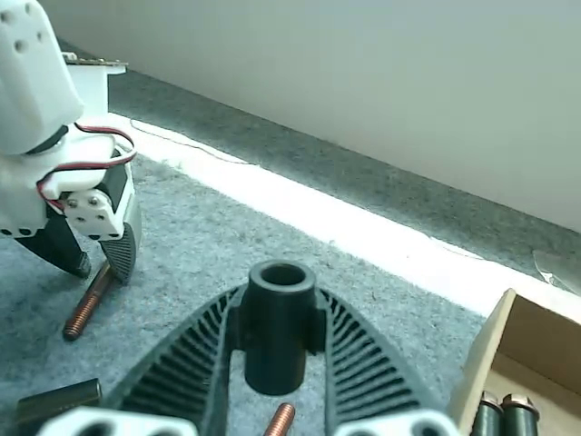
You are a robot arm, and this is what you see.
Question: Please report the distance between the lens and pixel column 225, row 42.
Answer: 51.0 cm.

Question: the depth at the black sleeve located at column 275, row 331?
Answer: 11.9 cm.

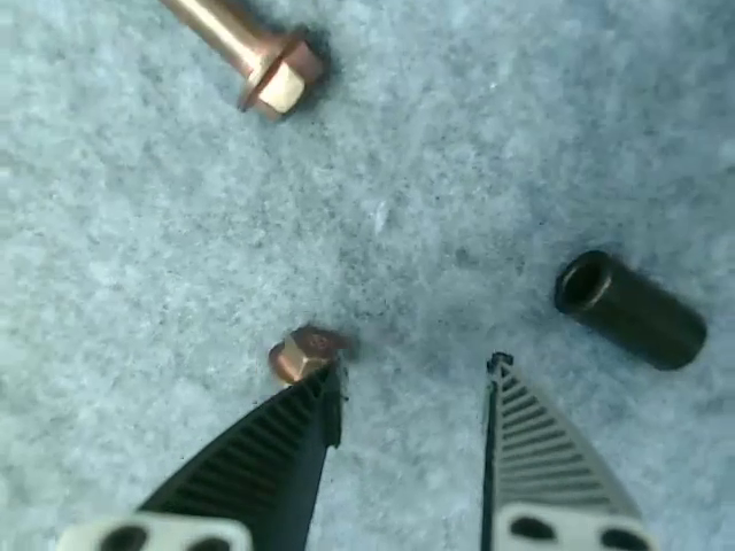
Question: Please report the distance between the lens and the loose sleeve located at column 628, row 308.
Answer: 12.6 cm.

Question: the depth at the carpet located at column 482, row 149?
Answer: 12.0 cm.

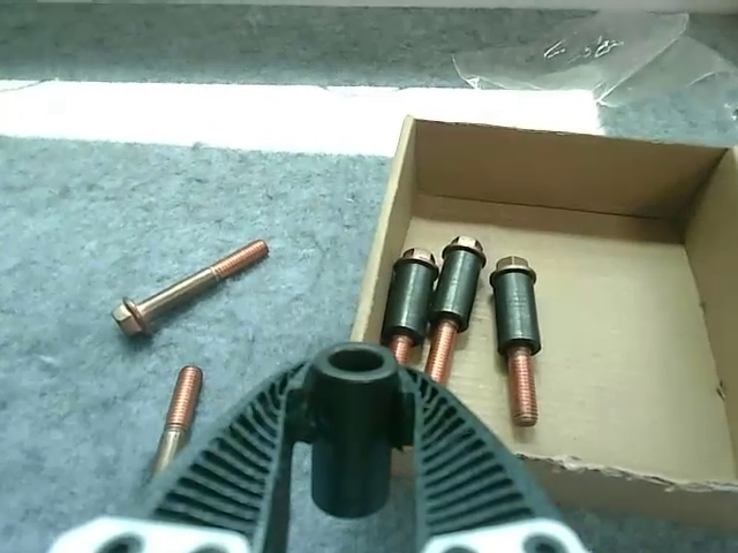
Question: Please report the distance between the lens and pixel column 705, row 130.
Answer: 31.9 cm.

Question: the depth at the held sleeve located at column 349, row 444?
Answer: 11.8 cm.

